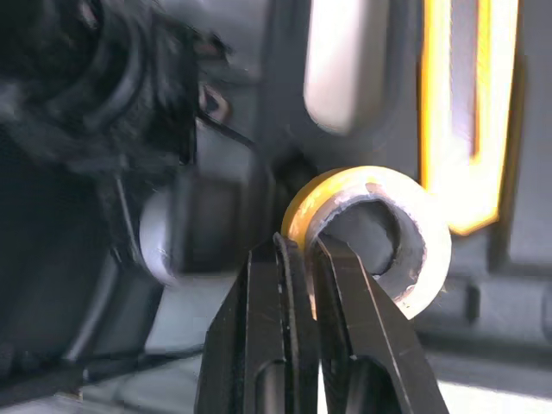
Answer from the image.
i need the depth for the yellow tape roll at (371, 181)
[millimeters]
93mm.
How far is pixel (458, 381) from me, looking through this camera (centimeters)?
10.8cm.
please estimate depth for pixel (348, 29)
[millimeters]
124mm.
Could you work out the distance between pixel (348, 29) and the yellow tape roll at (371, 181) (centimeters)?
6.6cm.
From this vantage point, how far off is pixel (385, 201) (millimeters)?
98mm.
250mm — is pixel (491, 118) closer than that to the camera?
Yes.
